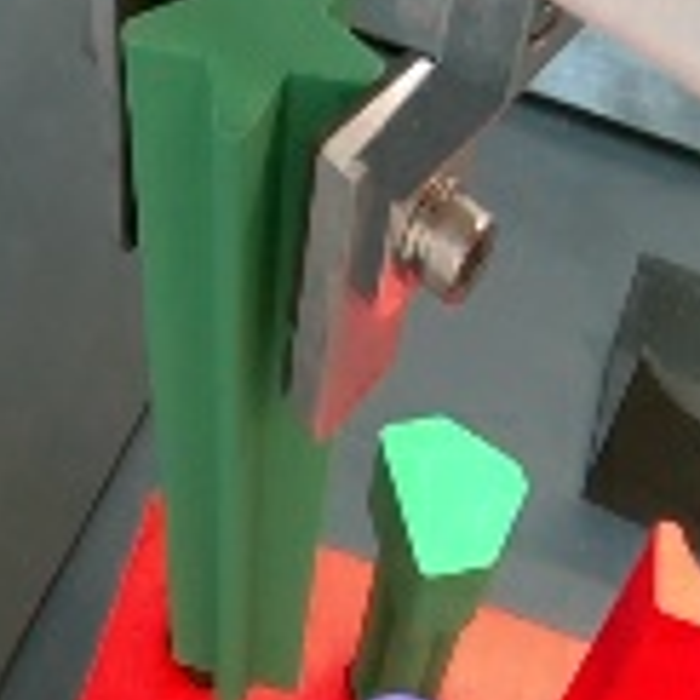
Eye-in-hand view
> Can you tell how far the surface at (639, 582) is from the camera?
0.267 meters
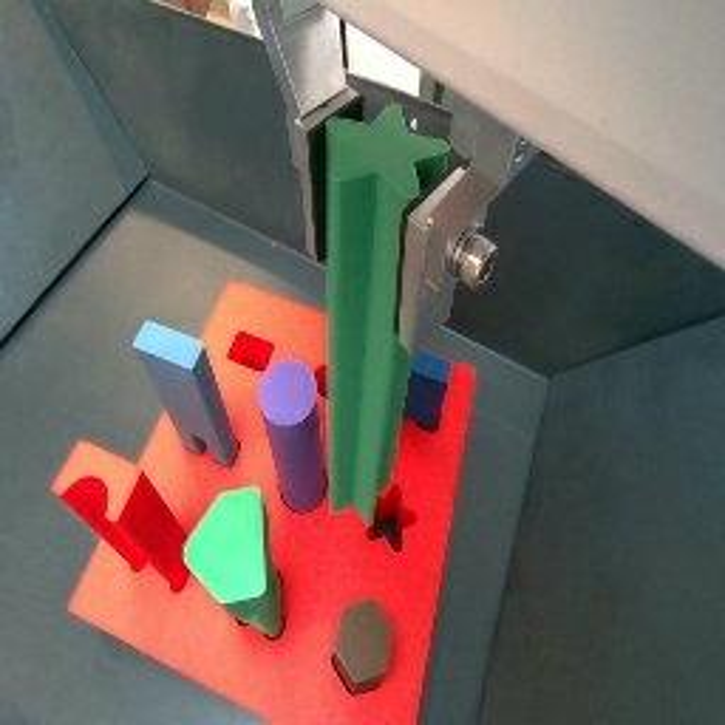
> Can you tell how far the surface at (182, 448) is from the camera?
0.337 meters
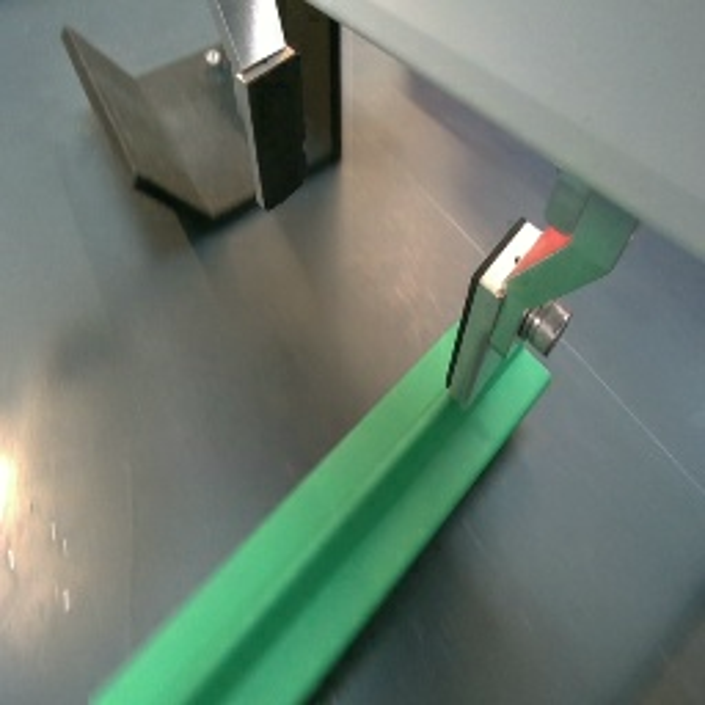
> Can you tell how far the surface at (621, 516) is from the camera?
0.147 meters
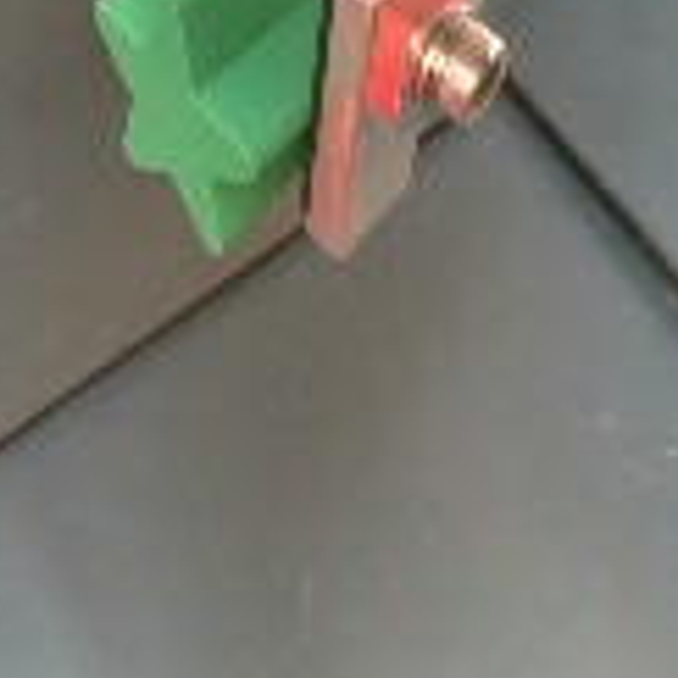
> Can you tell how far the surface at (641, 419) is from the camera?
0.338 meters
